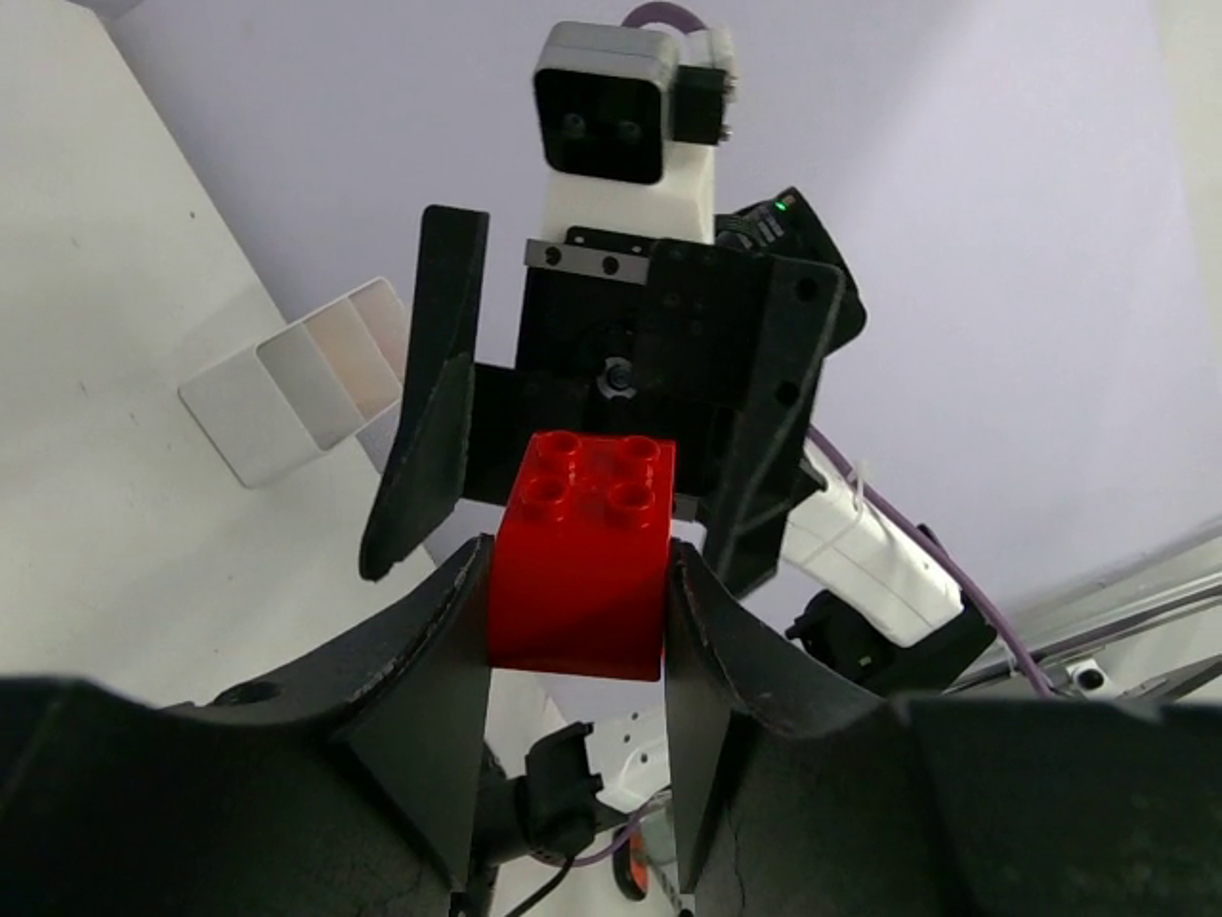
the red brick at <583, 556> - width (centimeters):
3.1
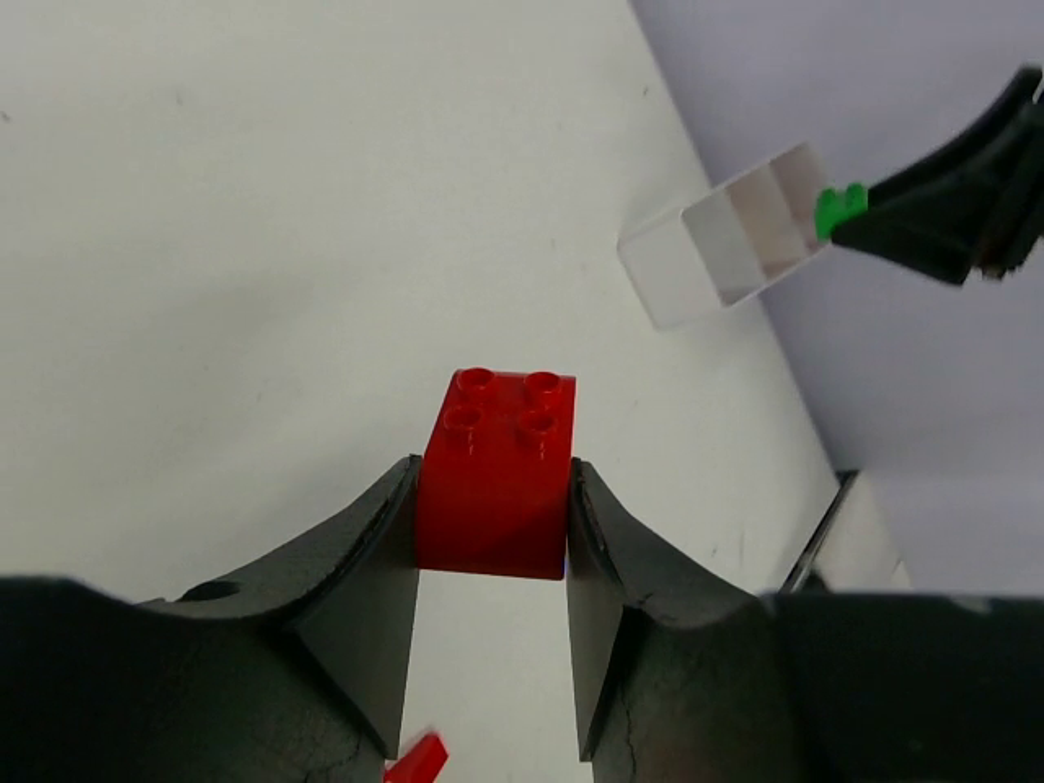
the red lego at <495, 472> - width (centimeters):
3.0
